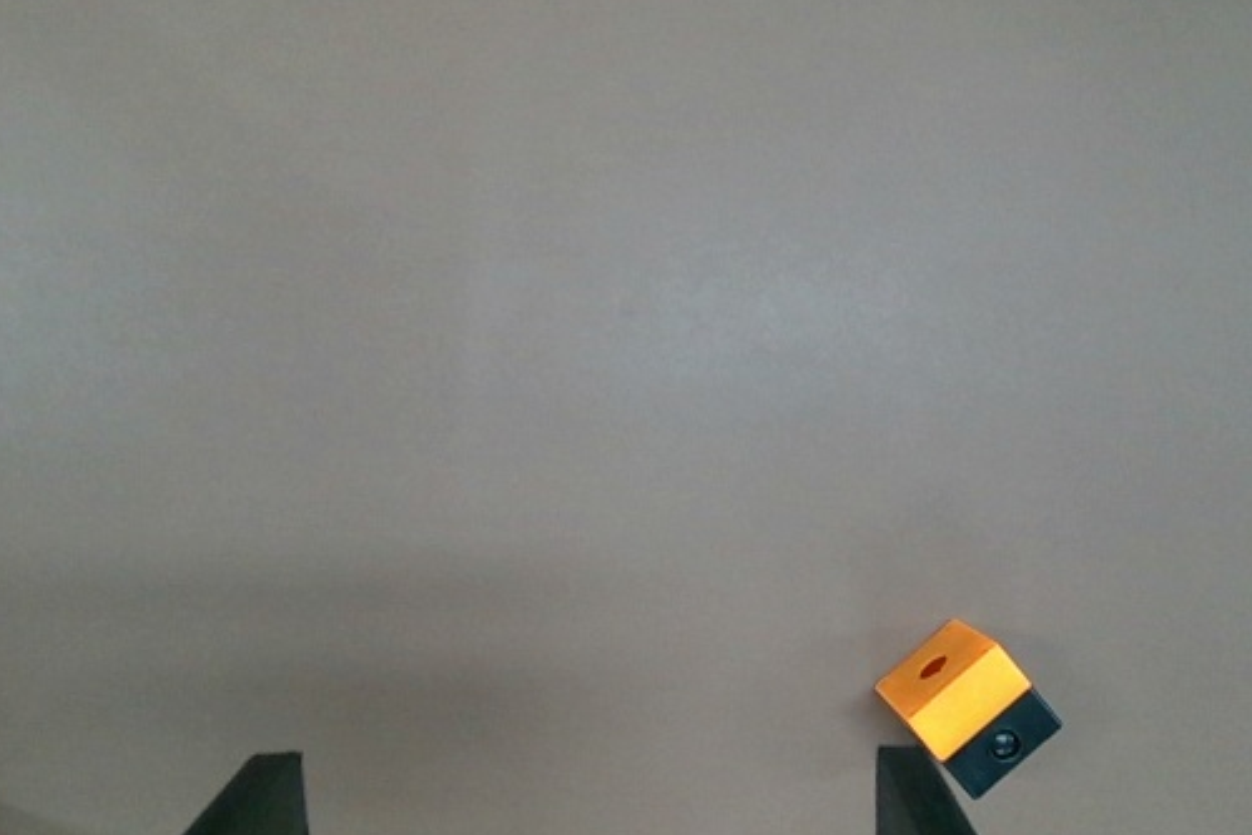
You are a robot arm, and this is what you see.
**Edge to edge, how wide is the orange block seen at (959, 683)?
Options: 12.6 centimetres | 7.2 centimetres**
7.2 centimetres

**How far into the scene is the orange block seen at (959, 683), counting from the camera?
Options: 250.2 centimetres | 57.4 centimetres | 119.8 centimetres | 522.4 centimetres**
57.4 centimetres

